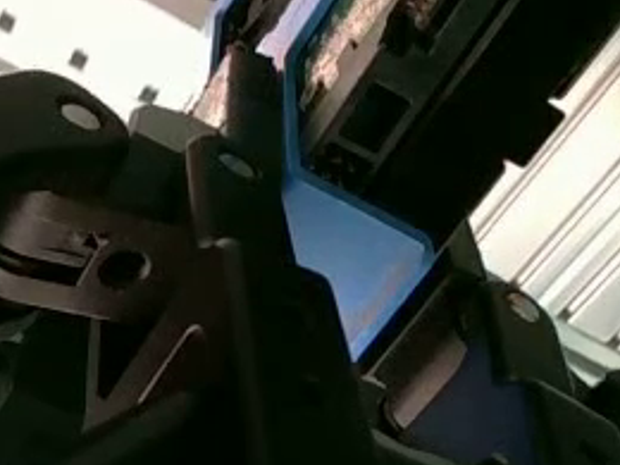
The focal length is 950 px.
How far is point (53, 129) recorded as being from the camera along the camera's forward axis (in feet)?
0.344

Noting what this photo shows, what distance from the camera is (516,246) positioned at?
0.541 metres

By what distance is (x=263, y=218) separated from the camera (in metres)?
0.111

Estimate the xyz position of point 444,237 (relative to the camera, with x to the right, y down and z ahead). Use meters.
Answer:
(0.020, 0.001, 0.146)

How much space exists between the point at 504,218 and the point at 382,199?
15.64 inches

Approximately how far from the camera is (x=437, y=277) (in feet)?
0.469

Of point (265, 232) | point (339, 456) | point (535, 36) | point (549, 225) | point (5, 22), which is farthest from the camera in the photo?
point (549, 225)

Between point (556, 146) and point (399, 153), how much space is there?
38.6cm

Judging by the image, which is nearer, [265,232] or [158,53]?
[265,232]

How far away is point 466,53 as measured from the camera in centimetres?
13.4

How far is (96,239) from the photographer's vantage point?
0.353 feet

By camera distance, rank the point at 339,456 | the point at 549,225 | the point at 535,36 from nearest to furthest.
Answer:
the point at 339,456, the point at 535,36, the point at 549,225

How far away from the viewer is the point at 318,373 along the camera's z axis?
0.090 m

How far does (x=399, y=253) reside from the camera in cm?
14.2

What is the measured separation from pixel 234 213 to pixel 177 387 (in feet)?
0.073

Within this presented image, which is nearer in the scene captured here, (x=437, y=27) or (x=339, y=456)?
(x=339, y=456)

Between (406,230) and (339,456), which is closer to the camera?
(339,456)

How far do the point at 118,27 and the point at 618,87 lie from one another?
0.837 ft

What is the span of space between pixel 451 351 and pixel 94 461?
0.068 meters

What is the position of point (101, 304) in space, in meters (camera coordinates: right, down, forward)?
(-0.025, 0.008, 0.110)

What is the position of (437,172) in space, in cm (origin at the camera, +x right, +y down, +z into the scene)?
(1.9, -0.9, 14.2)

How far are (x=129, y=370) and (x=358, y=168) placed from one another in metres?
0.051

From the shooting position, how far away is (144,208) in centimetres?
11.2
